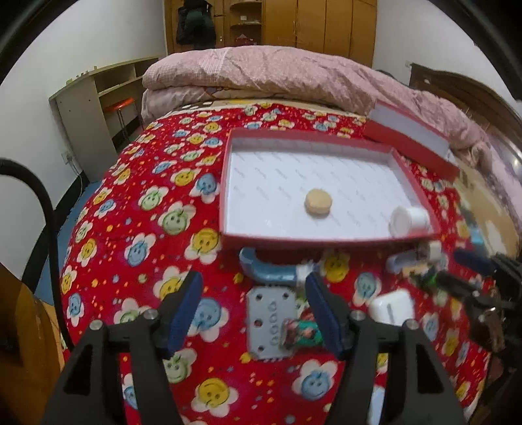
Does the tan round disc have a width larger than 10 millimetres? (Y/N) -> Y
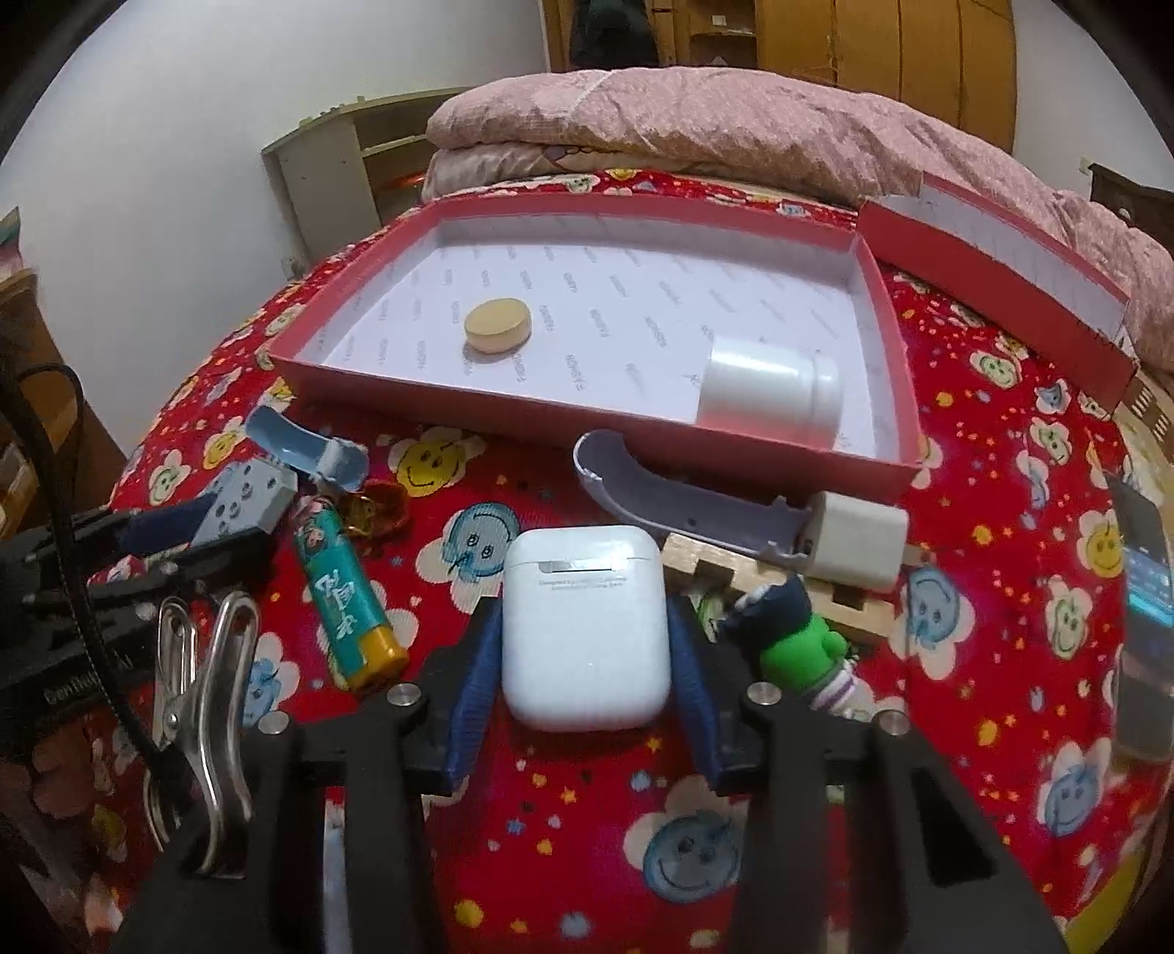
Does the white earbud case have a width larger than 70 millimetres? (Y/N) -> N
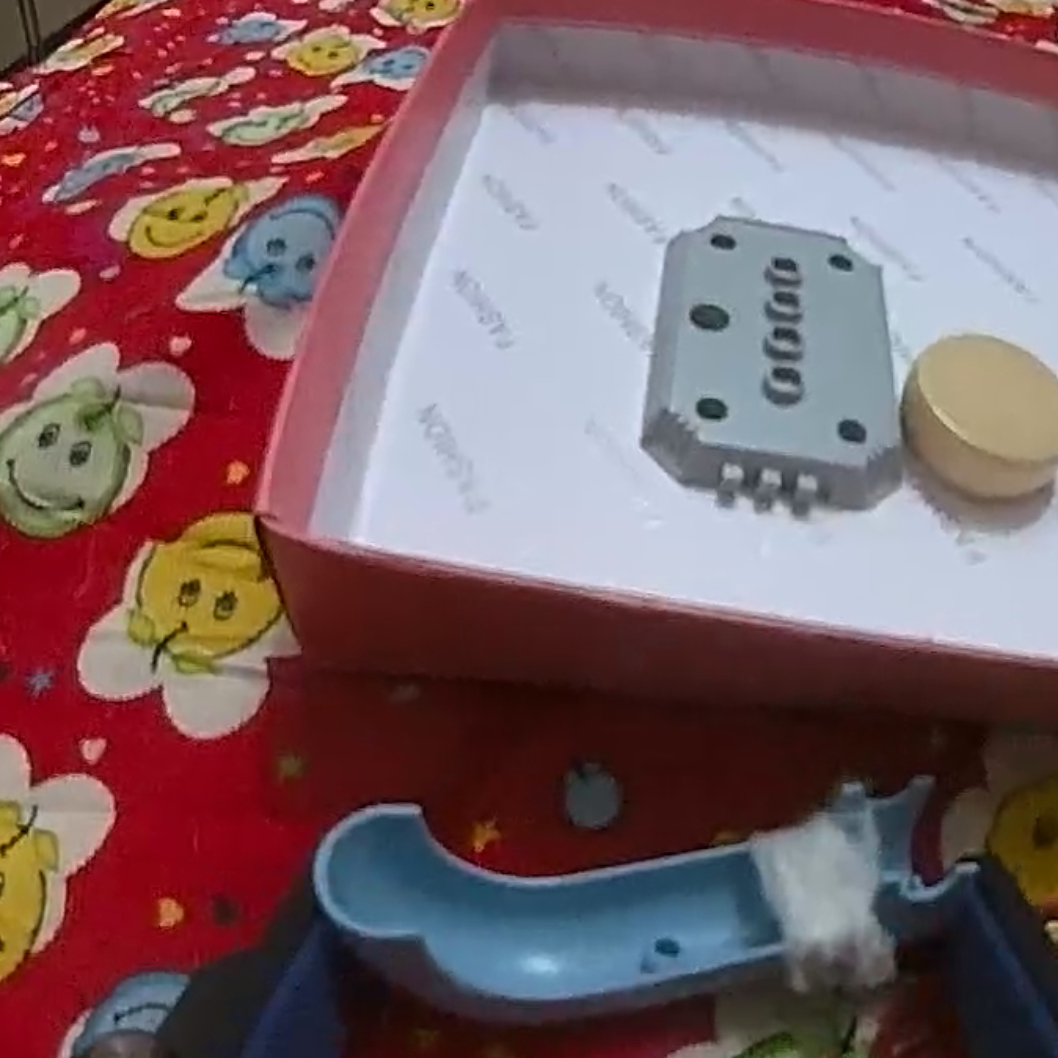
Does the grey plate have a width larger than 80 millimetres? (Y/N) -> N
